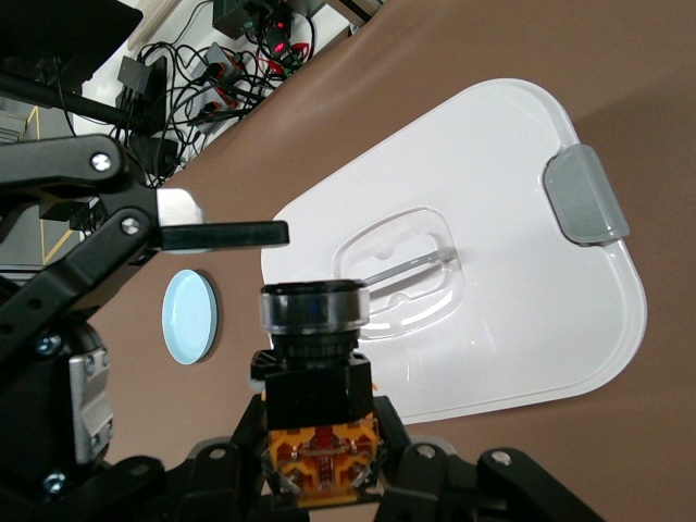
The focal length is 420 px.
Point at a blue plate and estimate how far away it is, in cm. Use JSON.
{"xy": [189, 307], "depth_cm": 83.1}
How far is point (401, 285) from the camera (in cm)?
34.7
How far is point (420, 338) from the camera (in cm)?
33.4
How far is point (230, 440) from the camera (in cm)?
12.5
